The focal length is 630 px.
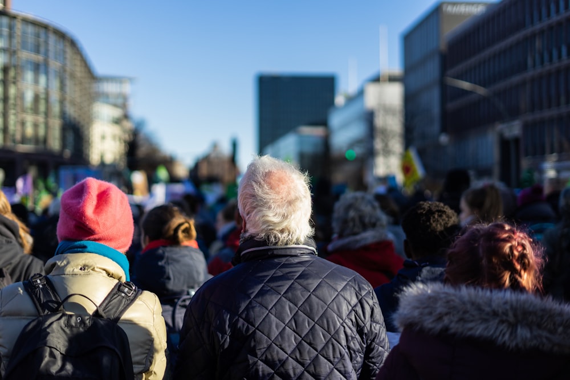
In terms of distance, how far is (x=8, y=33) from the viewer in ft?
187

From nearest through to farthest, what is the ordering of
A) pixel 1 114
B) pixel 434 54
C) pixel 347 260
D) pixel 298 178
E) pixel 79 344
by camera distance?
pixel 79 344
pixel 298 178
pixel 347 260
pixel 1 114
pixel 434 54

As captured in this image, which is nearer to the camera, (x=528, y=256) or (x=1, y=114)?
(x=528, y=256)

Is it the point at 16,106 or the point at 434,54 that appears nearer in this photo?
the point at 16,106

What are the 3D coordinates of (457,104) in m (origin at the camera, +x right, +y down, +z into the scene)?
(18.69, -9.24, 68.38)

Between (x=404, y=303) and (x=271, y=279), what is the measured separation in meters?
0.61

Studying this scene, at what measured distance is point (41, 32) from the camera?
6009 cm

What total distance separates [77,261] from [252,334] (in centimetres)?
79

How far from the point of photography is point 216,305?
2.57 meters

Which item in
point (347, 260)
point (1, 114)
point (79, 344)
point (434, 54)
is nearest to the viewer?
point (79, 344)

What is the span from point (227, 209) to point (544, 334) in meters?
5.62

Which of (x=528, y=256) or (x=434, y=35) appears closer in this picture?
(x=528, y=256)

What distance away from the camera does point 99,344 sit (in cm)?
229

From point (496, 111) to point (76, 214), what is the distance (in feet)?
202

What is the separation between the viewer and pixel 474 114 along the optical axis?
64688 mm

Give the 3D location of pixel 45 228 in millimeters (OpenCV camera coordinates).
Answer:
(-2309, 369, 6113)

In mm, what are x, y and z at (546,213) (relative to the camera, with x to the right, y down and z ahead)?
(2663, 238, 6449)

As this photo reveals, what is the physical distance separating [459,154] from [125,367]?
224ft

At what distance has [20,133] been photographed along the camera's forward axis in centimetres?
5831

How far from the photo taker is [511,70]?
186 ft

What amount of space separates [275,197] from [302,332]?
579 millimetres

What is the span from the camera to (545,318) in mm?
2016

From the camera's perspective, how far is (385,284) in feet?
12.3
